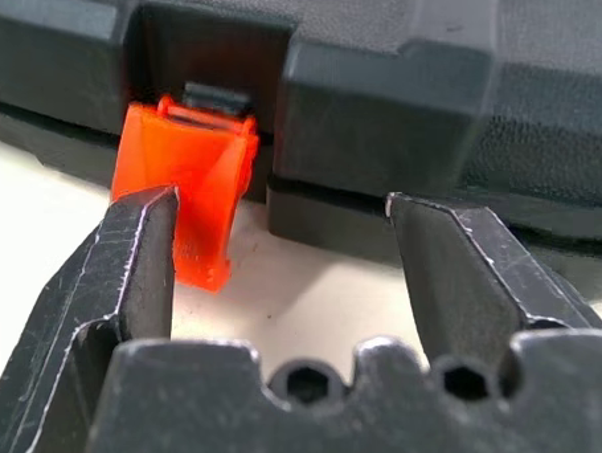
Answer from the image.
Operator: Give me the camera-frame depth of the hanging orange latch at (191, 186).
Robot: 11.1 cm
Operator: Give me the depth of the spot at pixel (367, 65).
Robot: 9.3 cm
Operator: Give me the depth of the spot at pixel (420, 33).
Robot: 9.5 cm
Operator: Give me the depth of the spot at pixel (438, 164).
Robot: 10.2 cm
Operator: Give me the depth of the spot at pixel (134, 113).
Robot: 10.7 cm
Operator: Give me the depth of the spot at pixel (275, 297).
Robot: 14.0 cm
